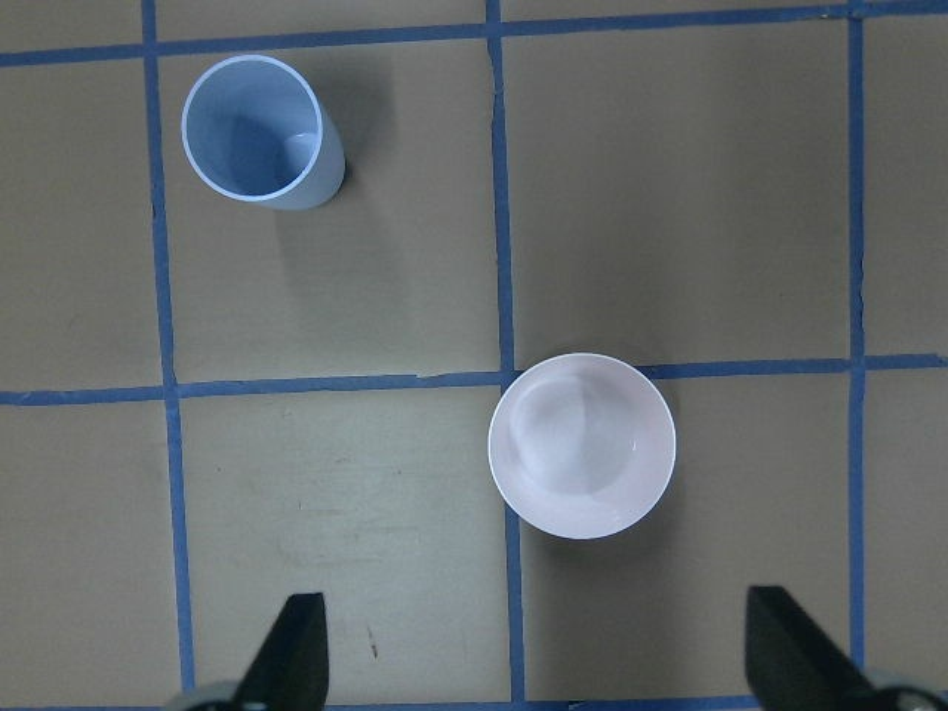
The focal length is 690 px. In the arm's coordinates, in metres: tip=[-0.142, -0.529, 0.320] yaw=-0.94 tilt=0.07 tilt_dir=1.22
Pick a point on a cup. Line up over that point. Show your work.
Cup: pixel (258, 134)
Going straight down, the gripper lands at: (514, 419)
Gap right in the picture ≈ -0.170 m
Gap up in the picture ≈ 0.196 m
Picture right, in the arm's axes = (cos(yaw), sin(yaw)) = (cos(-0.94), sin(-0.94)) = (0.590, -0.808)
Picture up, in the arm's axes = (-sin(yaw), cos(yaw)) = (0.808, 0.590)
Move = gap right · picture right + gap up · picture up = -0.170 · (0.590, -0.808) + 0.196 · (0.808, 0.590) = (0.058, 0.253) m
Goal = tip + move = (-0.142, -0.529) + (0.058, 0.253) = (-0.084, -0.276) m
Length of the move = √(0.058² + 0.253²) = 0.260 m
Already lined up (within 0.02 m)? 0.260 ≥ 0.02, so no
